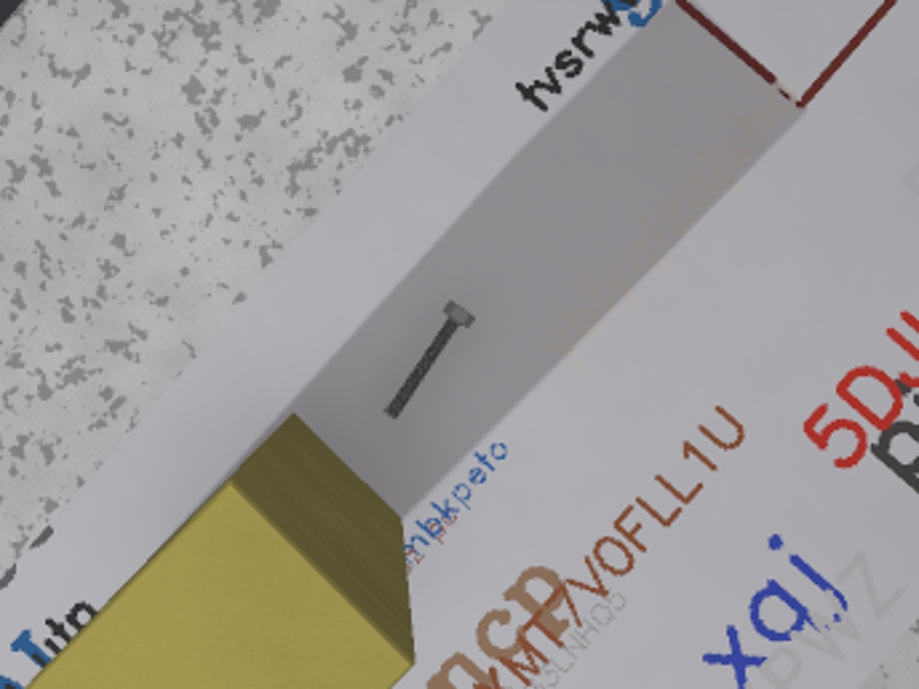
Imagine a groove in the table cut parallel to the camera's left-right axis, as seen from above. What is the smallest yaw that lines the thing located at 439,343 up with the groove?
Approx. 55°.
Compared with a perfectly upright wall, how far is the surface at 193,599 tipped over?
Approx. 90°.
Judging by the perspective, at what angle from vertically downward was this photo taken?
Approx. 4°.
